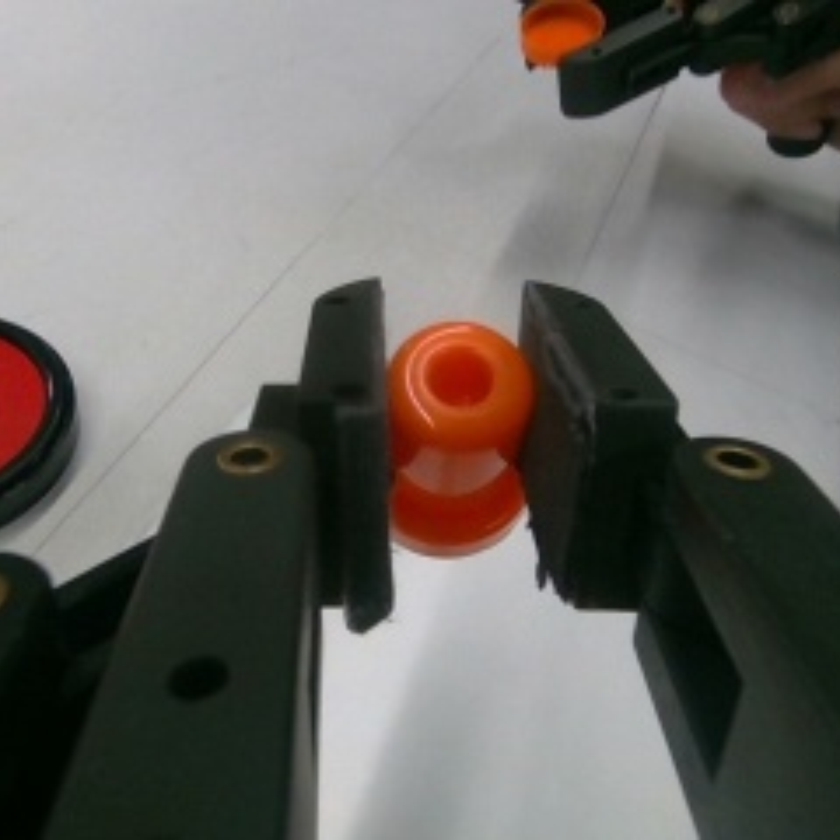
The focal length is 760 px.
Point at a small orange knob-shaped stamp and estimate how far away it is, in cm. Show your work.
Pixel: (456, 369)
Opposite edges: (462, 323), (462, 551)
Size in the image = 551 - 323 = 228 px
Actual size ≈ 3.0 cm
Depth = focal length · actual size / size in the image = 760 · 3.0 / 228 = 10.0 cm
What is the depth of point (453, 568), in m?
0.199
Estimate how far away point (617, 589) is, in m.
0.086
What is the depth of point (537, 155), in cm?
34.7
